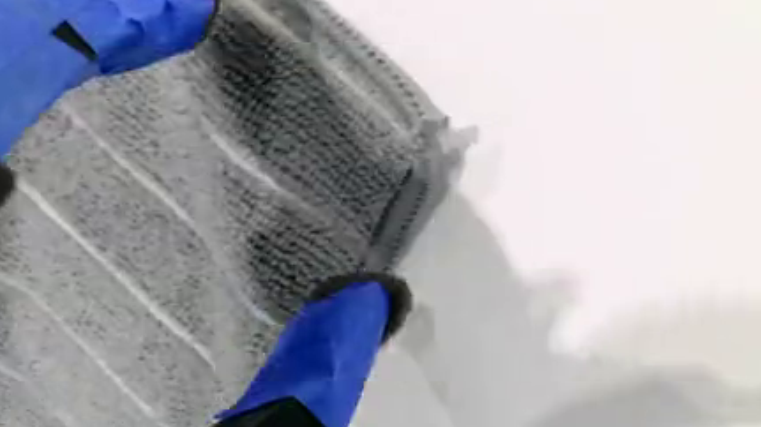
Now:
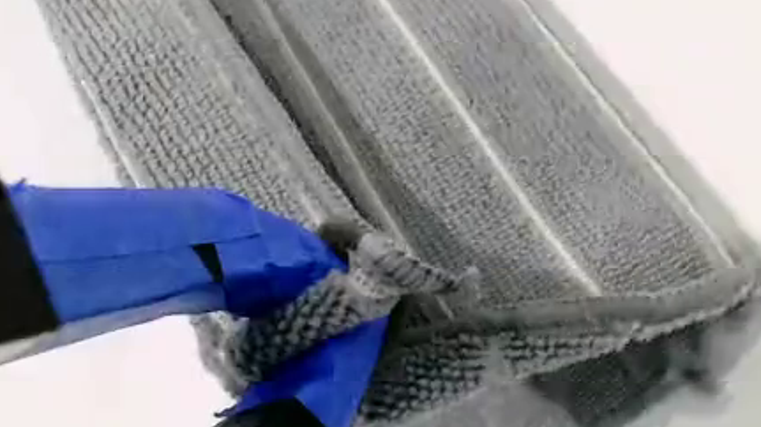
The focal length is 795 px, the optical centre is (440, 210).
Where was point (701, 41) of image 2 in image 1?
out of view
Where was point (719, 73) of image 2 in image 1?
out of view
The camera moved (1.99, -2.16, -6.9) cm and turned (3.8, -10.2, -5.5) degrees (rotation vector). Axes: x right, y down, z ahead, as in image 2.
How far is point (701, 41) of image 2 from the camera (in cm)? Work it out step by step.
Same point in image 1: out of view, so can't triangulate
Depth by eye: about 17.5 cm
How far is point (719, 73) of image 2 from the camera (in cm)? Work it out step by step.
Same point in image 1: out of view, so can't triangulate
Depth by eye: about 17.4 cm
